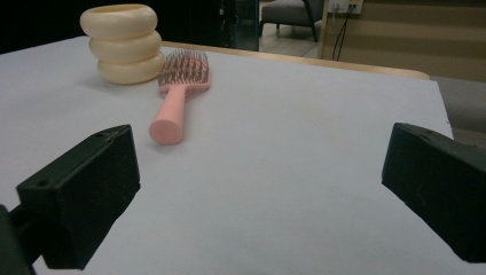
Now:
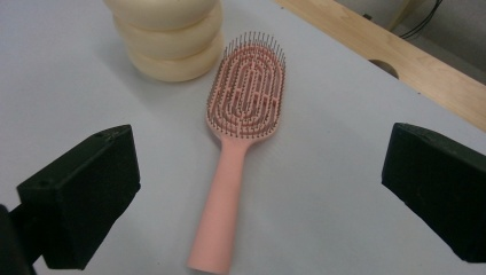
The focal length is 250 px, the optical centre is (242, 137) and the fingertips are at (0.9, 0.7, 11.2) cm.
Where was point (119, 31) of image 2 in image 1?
[94, 52]
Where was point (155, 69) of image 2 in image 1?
[120, 74]
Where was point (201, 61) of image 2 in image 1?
[150, 65]
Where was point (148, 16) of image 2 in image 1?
[113, 27]
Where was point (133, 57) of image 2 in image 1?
[104, 71]
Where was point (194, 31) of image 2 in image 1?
[144, 40]
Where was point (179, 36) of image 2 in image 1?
[134, 43]
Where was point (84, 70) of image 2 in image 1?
[66, 91]
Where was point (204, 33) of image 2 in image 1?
[151, 42]
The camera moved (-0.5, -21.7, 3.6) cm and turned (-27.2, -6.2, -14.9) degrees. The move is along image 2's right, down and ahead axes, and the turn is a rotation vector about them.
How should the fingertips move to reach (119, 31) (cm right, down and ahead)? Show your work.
In image 1: (94, 52)
Lens distortion: small
Without the rotation = (94, 52) rotated by (27.2, 6.2, 14.9) degrees = (132, -159)
Shift in y = -159 − 31 = -190 px
Pixels from centre = -159 − 137 = -296 px
Depth = (focal length × move down − pixels from centre × move ahead) / shift = (250 × (-21.7) − (-296) × 3.6) / (-190) = (-5425 − (-1065.6)) / (-190) = -4359.4 / (-190) = 22.9 cm
Right of the camera ≈ -11.4 cm
Down from the camera ≈ -9.8 cm
Offset = (right, down, depth) − fingertips = (-11.4, -9.8, 22.9) − (0.9, 0.7, 11.2) = (-12.3, -10.5, 11.7) cm
Between the fingers? no
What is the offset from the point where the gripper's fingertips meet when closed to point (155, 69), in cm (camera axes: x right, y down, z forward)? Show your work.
In image 1: (120, 74)
Lens distortion: small
Without the rotation = (120, 74) rotated by (27.2, 6.2, 14.9) degrees = (163, -112)
Shift in y = -112 − 69 = -181 px
Pixels from centre = -112 − 137 = -249 px
Depth = (focal length × move down − pixels from centre × move ahead) / shift = (250 × (-21.7) − (-249) × 3.6) / (-181) = (-5425 − (-896.4)) / (-181) = -4528.6 / (-181) = 25.0 cm
Right of the camera = (x − centre x) × depth / focal length = (155 − 242) × 25.0 / 250 = -8.7 cm
Down from the camera = (y − centre y) × depth / focal length = (69 − 137) × 25.0 / 250 = -6.8 cm
Offset = (right, down, depth) − fingertips = (-8.7, -6.8, 25.0) − (0.9, 0.7, 11.2) = (-9.6, -7.5, 13.8) cm
Between the fingers? no
